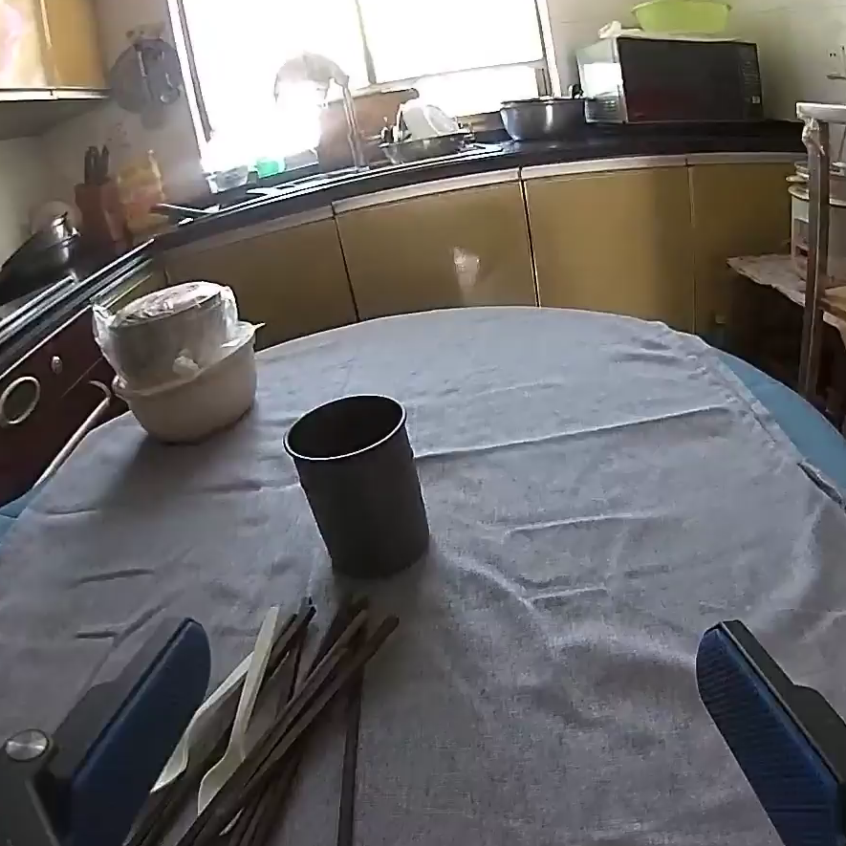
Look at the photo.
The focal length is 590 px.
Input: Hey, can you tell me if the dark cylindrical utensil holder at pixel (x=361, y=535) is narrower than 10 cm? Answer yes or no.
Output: Yes.
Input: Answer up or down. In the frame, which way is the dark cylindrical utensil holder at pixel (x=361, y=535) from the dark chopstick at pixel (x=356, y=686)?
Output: Up.
